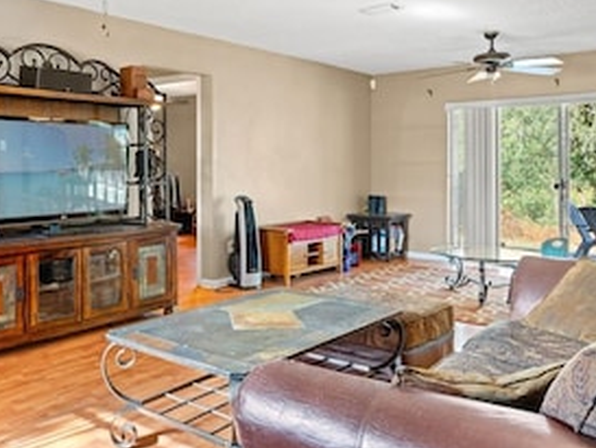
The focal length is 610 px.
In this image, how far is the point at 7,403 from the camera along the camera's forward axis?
3021 mm

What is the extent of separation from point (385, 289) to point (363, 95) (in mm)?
3272

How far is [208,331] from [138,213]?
2668 millimetres

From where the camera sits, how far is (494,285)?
21.5 ft

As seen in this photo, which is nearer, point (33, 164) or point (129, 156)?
point (33, 164)

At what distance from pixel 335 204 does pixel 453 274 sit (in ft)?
5.44

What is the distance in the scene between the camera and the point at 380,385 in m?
1.49

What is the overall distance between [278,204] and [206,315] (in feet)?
13.1

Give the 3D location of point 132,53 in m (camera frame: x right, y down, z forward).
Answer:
(-1.42, -1.45, 4.94)

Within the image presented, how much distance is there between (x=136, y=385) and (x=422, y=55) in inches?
204

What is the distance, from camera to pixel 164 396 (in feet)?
10.0

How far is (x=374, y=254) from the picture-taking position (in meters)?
8.08

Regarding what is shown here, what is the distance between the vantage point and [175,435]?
9.21 feet

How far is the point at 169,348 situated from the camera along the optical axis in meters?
2.49

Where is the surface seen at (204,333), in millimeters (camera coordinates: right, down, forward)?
(-427, 471, 2692)

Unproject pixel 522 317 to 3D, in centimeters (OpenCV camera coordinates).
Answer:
(115, 48, 355)

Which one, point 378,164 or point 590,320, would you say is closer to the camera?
point 590,320

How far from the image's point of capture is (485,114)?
791cm

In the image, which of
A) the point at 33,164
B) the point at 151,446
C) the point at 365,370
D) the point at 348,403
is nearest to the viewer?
the point at 348,403

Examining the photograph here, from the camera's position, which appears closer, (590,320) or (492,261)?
(590,320)

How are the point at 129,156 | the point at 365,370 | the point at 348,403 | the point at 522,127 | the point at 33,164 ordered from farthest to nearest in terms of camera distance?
the point at 522,127 → the point at 129,156 → the point at 33,164 → the point at 365,370 → the point at 348,403

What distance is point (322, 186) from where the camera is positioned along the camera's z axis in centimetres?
766

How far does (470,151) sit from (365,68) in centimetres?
166
